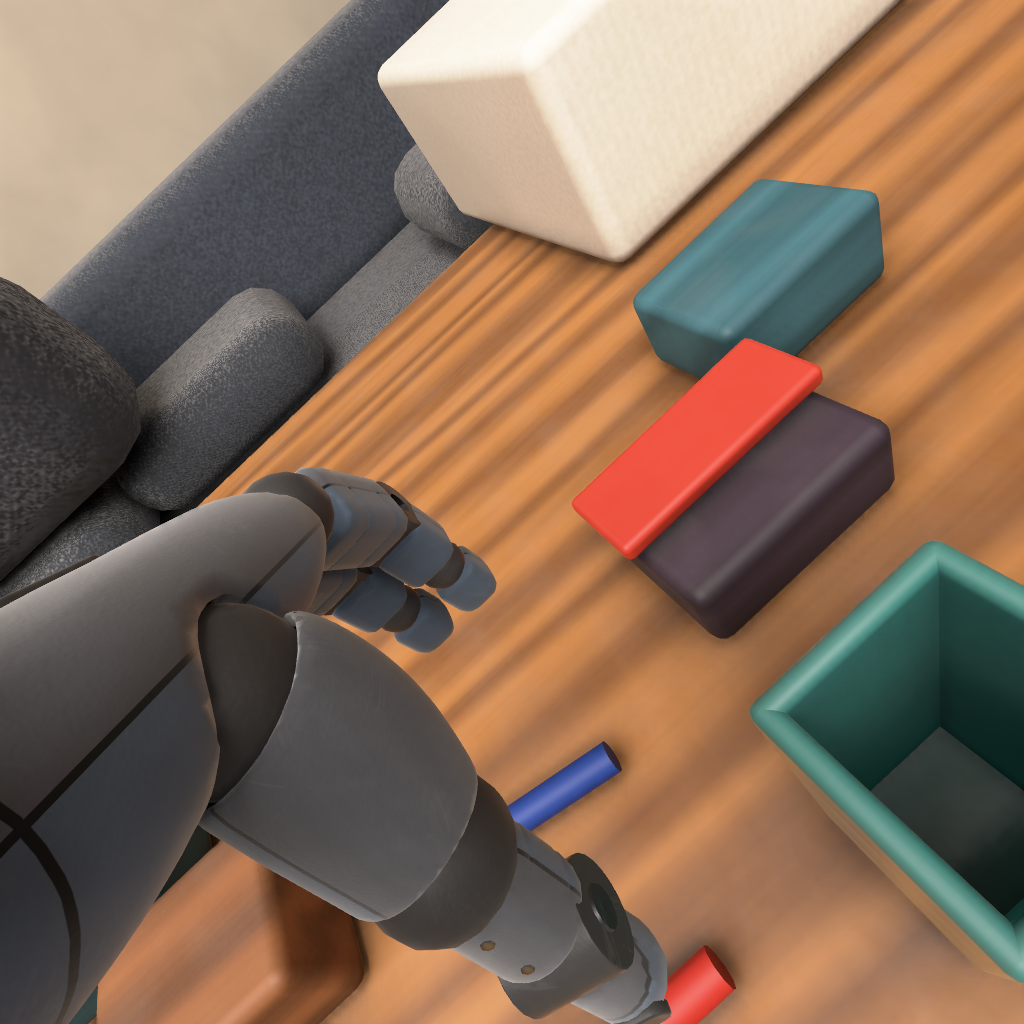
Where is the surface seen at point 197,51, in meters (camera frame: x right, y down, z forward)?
(-0.862, -1.263, 1.600)

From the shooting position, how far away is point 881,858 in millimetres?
140

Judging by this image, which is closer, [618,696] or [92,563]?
[92,563]

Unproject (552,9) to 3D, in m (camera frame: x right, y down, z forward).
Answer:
(0.028, -0.343, 0.399)

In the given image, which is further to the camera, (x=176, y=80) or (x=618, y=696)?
(x=176, y=80)

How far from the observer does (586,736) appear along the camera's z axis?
0.302 m

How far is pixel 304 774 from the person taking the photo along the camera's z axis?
0.213ft

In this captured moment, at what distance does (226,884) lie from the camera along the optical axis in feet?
0.965

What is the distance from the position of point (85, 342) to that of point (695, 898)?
1201mm

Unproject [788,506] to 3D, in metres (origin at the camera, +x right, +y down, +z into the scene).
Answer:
(0.123, -0.002, 0.259)

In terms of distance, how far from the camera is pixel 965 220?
352 mm

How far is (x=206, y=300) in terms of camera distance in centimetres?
143.1

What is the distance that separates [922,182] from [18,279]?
7.079 feet

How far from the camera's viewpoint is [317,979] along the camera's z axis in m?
0.269

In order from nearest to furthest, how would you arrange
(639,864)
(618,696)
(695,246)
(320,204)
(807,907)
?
(807,907)
(639,864)
(618,696)
(695,246)
(320,204)

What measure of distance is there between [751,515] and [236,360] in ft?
3.731

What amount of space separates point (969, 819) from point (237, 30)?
2.218 m

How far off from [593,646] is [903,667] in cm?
18.1

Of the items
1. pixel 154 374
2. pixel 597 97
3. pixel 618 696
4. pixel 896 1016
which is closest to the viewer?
pixel 896 1016

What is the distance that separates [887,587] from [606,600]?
208 millimetres

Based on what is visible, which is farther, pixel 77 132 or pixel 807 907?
pixel 77 132

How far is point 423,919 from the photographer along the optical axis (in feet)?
0.245

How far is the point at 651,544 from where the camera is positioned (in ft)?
0.932
